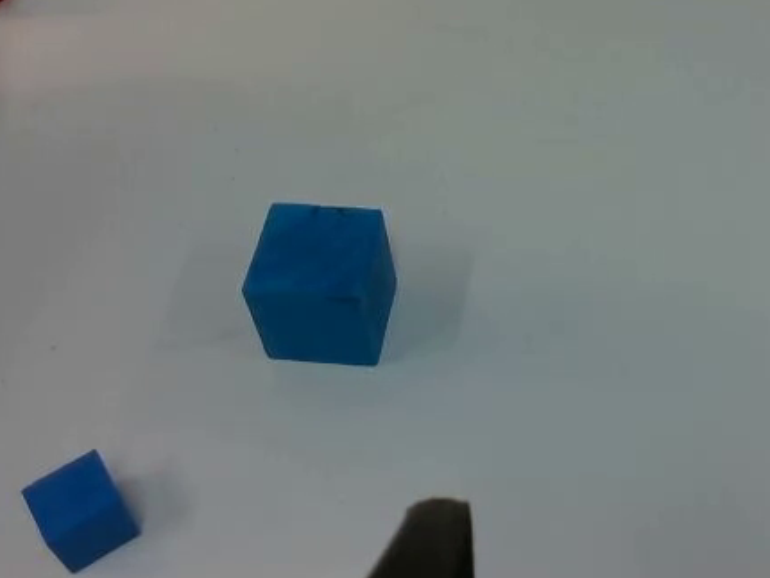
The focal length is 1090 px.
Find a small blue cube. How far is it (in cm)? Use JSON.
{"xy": [77, 507], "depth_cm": 40.3}
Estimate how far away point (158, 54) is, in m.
0.616
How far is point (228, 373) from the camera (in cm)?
47.3
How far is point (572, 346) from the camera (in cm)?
47.4
